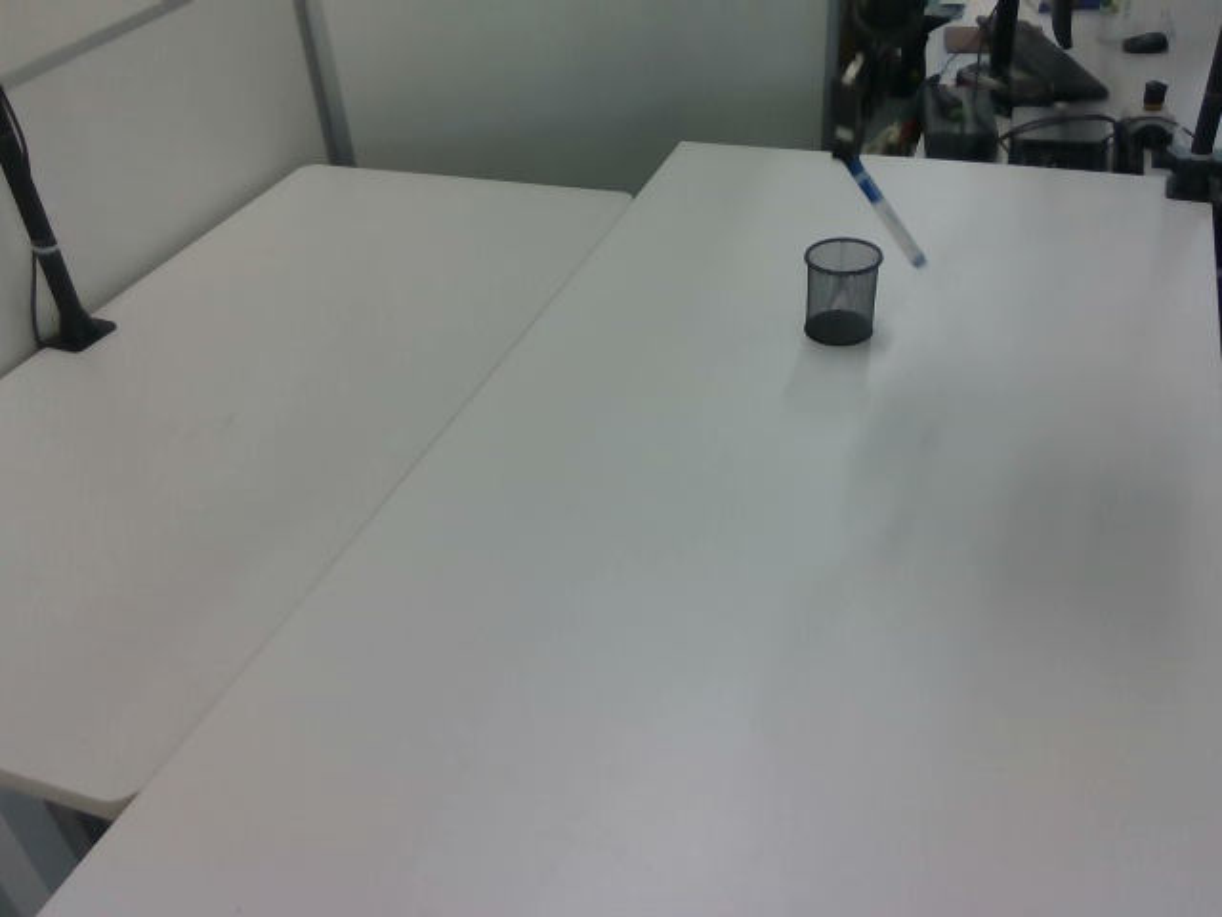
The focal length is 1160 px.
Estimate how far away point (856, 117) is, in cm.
112.7
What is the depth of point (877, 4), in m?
1.067
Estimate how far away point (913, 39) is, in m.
1.094
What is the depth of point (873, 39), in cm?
108.4
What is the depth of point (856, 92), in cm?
109.2
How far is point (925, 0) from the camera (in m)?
1.072
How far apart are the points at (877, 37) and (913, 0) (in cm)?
4.3
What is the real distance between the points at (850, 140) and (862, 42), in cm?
10.3
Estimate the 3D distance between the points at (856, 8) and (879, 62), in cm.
5.7
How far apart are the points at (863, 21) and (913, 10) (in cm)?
4.5
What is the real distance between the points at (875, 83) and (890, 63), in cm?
3.0
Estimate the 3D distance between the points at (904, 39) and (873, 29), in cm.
3.1
